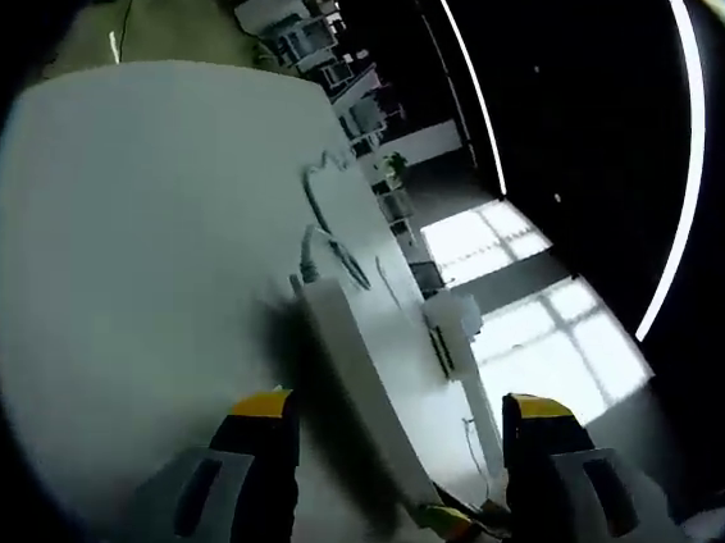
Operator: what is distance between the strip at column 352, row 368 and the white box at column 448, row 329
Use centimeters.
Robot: Estimated: 108.7 centimetres.
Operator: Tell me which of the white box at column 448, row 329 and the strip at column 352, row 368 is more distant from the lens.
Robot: Looks like the white box.
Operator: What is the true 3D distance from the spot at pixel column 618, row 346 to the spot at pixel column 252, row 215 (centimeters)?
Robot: Around 325.3 centimetres.
